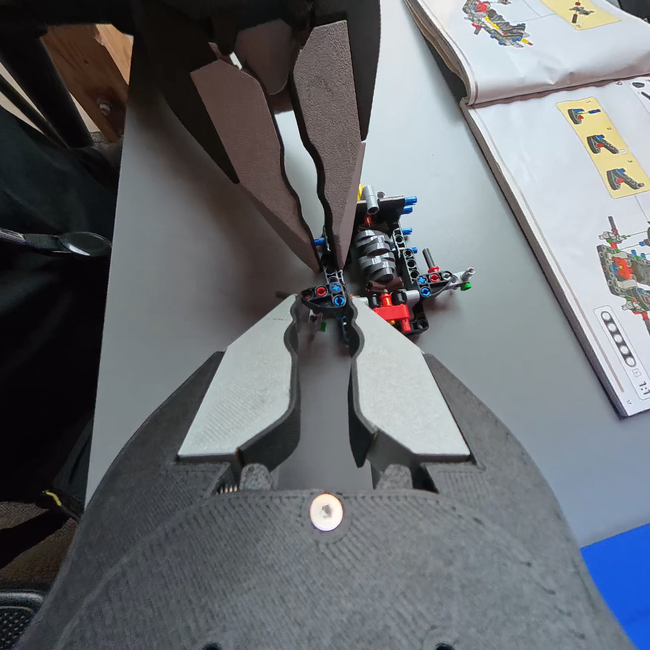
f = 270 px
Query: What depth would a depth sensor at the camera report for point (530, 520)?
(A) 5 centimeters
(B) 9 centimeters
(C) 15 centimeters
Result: A
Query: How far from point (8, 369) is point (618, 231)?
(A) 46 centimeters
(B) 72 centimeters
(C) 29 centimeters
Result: A
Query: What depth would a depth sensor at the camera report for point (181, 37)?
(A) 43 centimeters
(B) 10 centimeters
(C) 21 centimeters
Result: B
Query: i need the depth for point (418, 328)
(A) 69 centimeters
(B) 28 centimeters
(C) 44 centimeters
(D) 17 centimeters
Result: D
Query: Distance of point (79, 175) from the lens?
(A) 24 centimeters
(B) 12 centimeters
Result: A
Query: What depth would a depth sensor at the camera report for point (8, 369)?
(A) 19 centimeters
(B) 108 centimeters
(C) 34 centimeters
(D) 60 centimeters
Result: A
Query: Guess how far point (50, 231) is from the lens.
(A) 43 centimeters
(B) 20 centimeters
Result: B
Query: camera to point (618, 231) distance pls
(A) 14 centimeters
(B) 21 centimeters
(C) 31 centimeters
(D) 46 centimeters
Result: B
